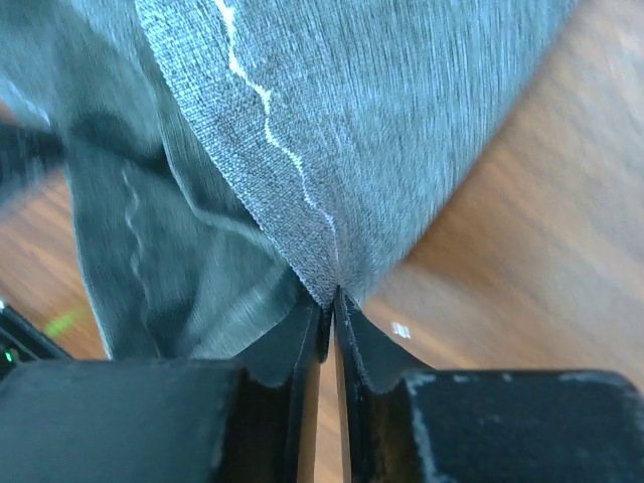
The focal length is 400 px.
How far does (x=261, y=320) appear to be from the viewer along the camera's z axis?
0.649 feet

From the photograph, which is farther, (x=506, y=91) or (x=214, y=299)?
(x=214, y=299)

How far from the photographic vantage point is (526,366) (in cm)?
16.4

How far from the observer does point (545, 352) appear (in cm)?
15.9

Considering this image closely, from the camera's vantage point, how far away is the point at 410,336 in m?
0.180

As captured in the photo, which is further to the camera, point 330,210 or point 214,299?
point 214,299

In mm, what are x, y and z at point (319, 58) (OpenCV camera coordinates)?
(-4, -63, 132)

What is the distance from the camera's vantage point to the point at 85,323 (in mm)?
285

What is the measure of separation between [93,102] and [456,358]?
206 millimetres

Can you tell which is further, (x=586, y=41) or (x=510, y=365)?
(x=510, y=365)

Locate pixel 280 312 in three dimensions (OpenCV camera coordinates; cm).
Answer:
(-2.4, 3.1, 19.0)

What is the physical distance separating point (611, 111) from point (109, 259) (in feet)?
0.774

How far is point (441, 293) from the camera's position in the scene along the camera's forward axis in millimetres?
165

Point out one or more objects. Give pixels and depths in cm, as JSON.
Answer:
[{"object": "napkin", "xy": [403, 121], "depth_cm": 13.7}]

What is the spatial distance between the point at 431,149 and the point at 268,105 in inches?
2.28

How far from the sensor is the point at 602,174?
0.124 m

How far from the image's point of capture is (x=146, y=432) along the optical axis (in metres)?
0.030

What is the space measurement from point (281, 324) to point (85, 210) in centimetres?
16.3
